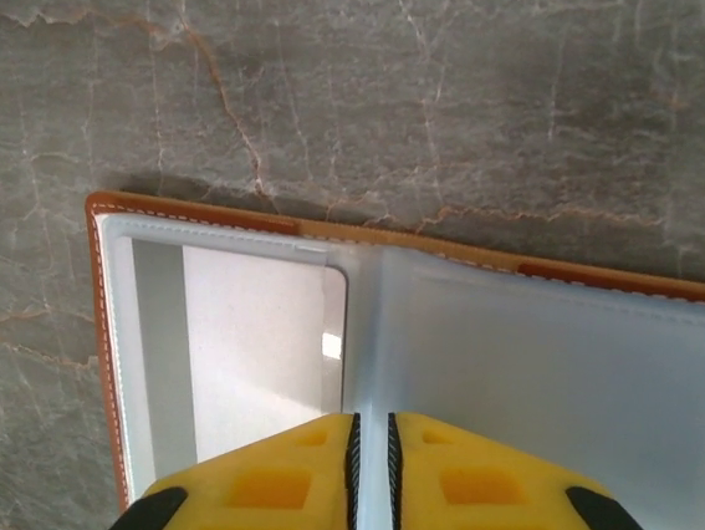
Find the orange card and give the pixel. Not found.
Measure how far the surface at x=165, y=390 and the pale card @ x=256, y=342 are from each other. Around 31 millimetres.
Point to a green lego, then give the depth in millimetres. Can't see any green lego.
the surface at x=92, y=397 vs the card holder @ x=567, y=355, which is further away The surface at x=92, y=397.
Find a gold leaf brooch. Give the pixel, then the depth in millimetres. No gold leaf brooch in view.
